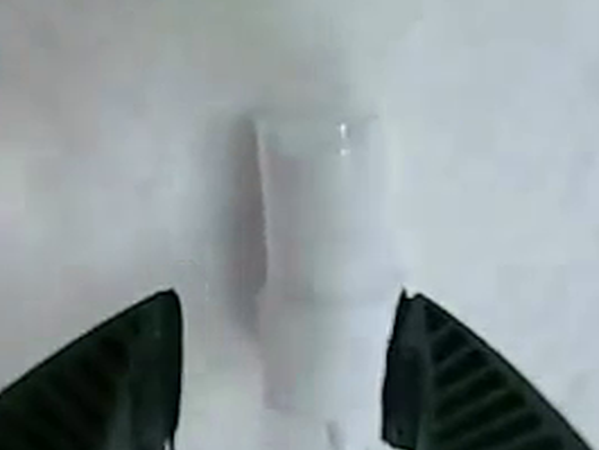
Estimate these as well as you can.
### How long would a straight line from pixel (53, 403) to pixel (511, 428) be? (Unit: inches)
approximately 2 inches

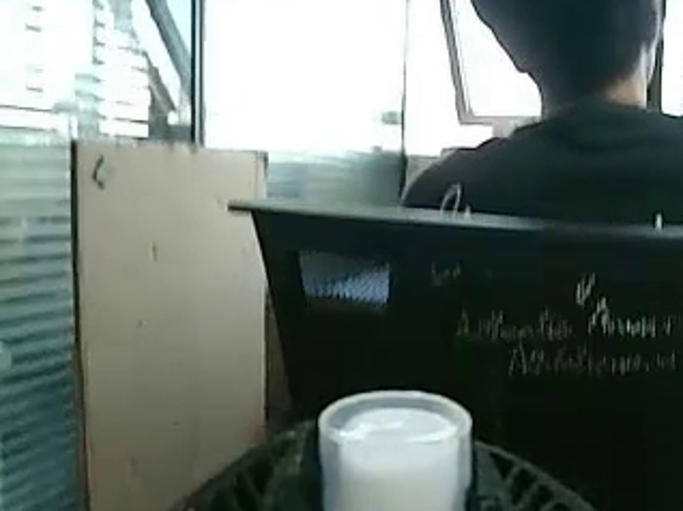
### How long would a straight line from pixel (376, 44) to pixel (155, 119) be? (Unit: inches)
approximately 28 inches

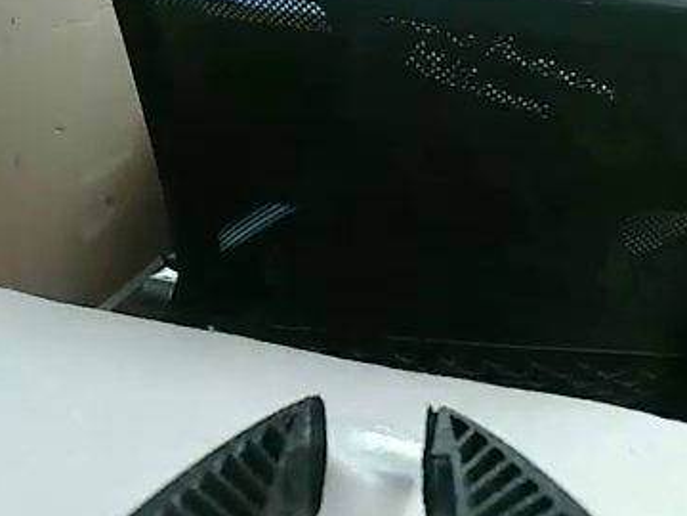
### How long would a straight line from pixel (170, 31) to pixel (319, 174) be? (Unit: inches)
approximately 5 inches

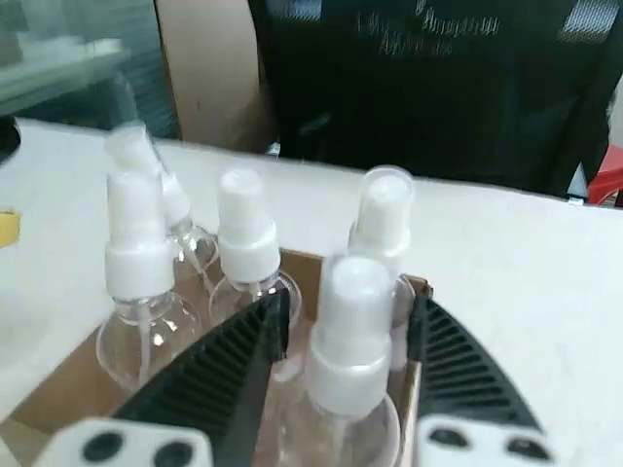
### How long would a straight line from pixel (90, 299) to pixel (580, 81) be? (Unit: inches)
approximately 22 inches

